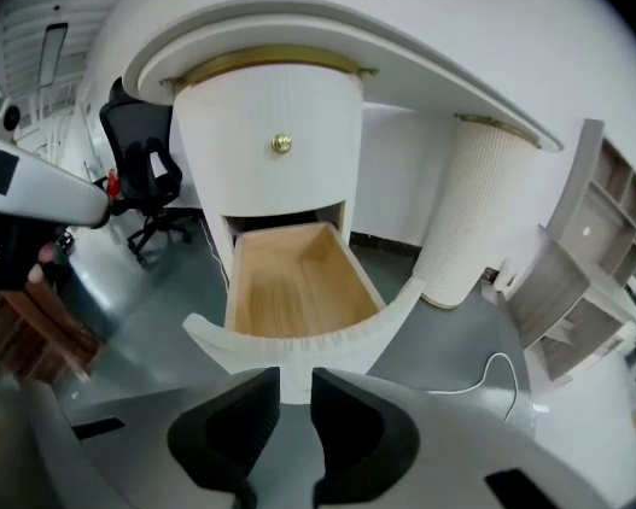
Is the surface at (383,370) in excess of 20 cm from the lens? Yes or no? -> Yes
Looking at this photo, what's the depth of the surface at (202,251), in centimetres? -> The distance between the lens and the surface at (202,251) is 103.3 cm.
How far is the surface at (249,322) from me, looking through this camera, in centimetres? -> The z-distance from the camera to the surface at (249,322) is 31.4 cm.
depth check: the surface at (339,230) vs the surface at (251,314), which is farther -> Of the surface at (339,230) and the surface at (251,314), the one farther from the camera is the surface at (339,230).
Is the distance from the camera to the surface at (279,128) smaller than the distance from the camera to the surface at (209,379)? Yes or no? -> Yes
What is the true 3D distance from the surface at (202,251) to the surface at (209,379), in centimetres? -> In the real scene, the surface at (202,251) and the surface at (209,379) are separated by 81.4 cm, point to point.
